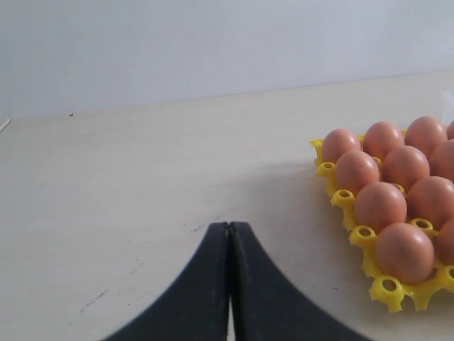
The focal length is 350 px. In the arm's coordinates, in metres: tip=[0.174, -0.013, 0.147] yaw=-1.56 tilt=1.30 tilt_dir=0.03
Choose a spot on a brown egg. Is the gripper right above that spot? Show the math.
Brown egg: at (404, 249)
Spot straight below the gripper: below the picture
Error right in the picture ≈ 0.120 m
Error up in the picture ≈ 0.088 m
Picture right, in the arm's axes = (cos(yaw), sin(yaw)) = (cos(-1.56), sin(-1.56)) = (0.011, -1.000)
Picture up, in the arm's axes = (-sin(yaw), cos(yaw)) = (1.000, 0.011)
Move = error right * picture right + error up * picture up = 0.120 * (0.011, -1.000) + 0.088 * (1.000, 0.011) = (0.089, -0.119) m
New position = tip + move = (0.174, -0.013) + (0.089, -0.119) = (0.263, -0.132) m
Length of the move = sqrt(0.089^2 + (-0.119)^2) = 0.149 m
Lined up (within 0.02 m)? 0.149 >= 0.02, so no
